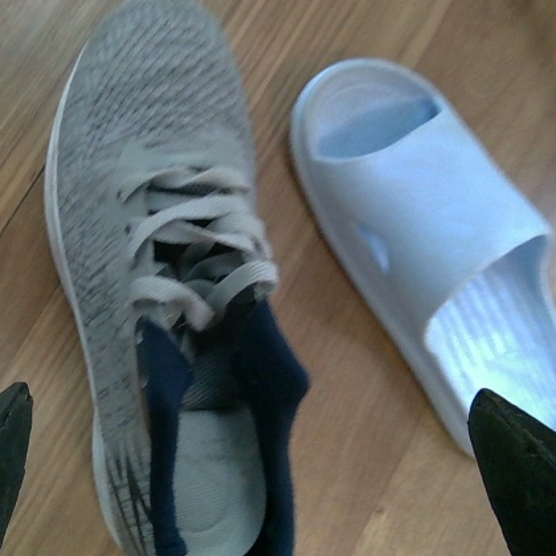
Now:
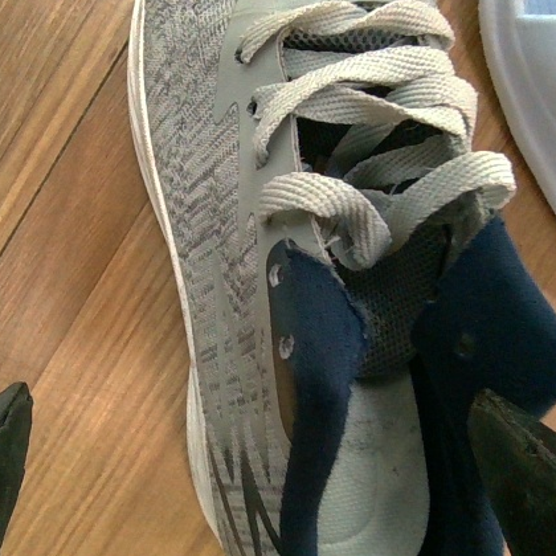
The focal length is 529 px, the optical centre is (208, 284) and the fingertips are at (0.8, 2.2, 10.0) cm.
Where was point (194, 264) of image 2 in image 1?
[93, 330]
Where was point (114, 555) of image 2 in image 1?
out of view
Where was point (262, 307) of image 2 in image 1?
[133, 358]
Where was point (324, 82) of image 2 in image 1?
[169, 218]
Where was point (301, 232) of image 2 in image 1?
[152, 311]
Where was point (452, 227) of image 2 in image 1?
[245, 304]
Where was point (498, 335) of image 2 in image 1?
[268, 368]
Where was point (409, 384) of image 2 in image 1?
[248, 410]
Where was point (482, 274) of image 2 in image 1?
[258, 332]
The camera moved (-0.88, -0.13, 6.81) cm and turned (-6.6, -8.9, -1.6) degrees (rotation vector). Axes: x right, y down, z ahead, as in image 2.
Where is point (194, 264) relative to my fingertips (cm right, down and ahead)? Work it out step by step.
Match in image 1: (93, 330)
Lens distortion: small
Corrected for the turn = (93, 330) rotated by (6.6, 8.9, 1.6) degrees = (177, 266)
Parallax in x = 177 - 194 = -17 px
Pixels from centre = 177 - 208 = -31 px
Depth = (focal length * move right - pixels from centre * move ahead) / parallax = (529 * (-0.88) - (-31) * 6.81) / (-17) = (-465.52 - (-211.11)) / (-17) = -254.41 / (-17) = 15.0 cm
Right of the camera = (x - centre x) * depth / focal length = (194 - 208) * 15.0 / 529 = -0.4 cm
Down from the camera = (y - centre y) * depth / focal length = (264 - 284) * 15.0 / 529 = -0.6 cm
Offset = (right, down, depth) - fingertips = (-0.4, -0.6, 15.0) - (0.8, 2.2, 10.0) = (-1.2, -2.8, 5.0) cm
If I closed now, would that point be between the fingertips? no
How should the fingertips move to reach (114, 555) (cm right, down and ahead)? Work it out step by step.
Match in image 1: out of view, so can't triangulate
Depth ≈ 20.4 cm
Right of the camera = (x - centre x) * depth / focal length = (114 - 208) * 20.4 / 529 = -3.6 cm
Down from the camera = (y - centre y) * depth / focal length = (555 - 284) * 20.4 / 529 = 10.5 cm
Offset = (right, down, depth) - fingertips = (-3.6, 10.5, 20.4) - (0.8, 2.2, 10.0) = (-4.4, 8.3, 10.4) cm
If I closed now, would that point be between the fingertips? no
